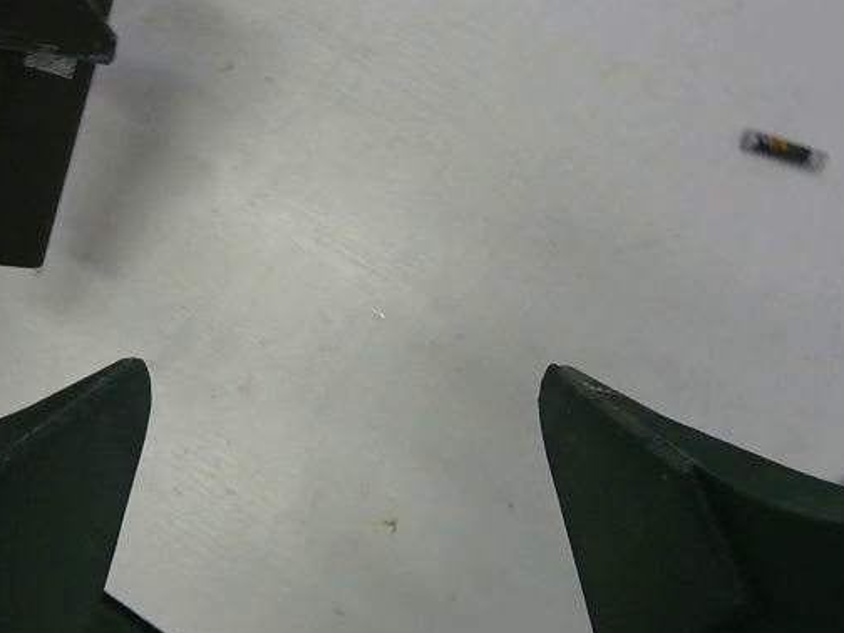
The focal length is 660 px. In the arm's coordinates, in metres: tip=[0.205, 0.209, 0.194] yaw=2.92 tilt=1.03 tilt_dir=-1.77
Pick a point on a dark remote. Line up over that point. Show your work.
Dark remote: at (12, 178)
Where the gripper would land: (362, 386)
Gap right in the picture ≈ -0.145 m
Gap up in the picture ≈ 0.084 m
Picture right, in the arm's axes = (cos(yaw), sin(yaw)) = (cos(2.92), sin(2.92)) = (-0.976, 0.220)
Picture up, in the arm's axes = (-sin(yaw), cos(yaw)) = (-0.220, -0.976)
Move = gap right × picture right + gap up × picture up = -0.145 × (-0.976, 0.220) + 0.084 × (-0.220, -0.976) = (0.123, -0.114) m
Goal = tip + move = (0.205, 0.209) + (0.123, -0.114) = (0.328, 0.095) m
Length of the move = √(0.123² + (-0.114)²) = 0.168 m
Lined up already (within 0.02 m)? 0.168 ≥ 0.02, so no
